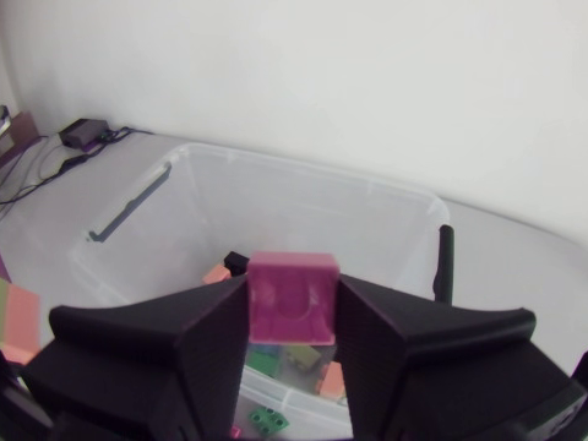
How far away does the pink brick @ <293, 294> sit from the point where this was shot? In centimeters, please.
9.1
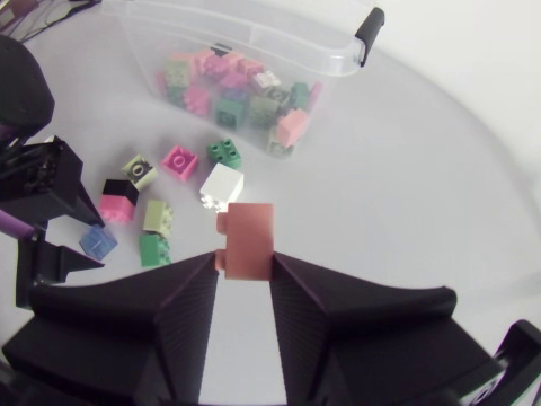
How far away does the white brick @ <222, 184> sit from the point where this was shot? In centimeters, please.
25.9
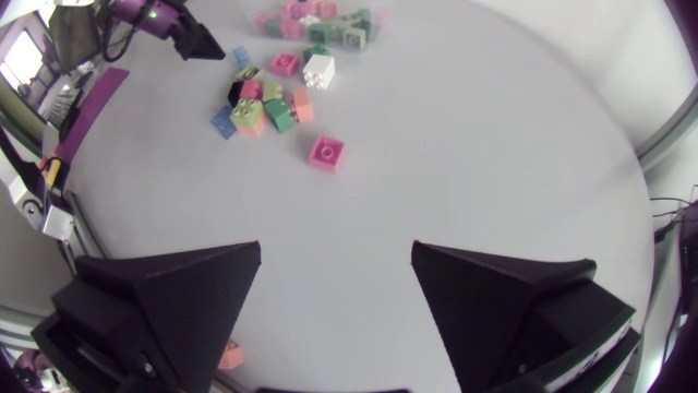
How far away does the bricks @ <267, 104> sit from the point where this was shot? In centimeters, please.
29.3
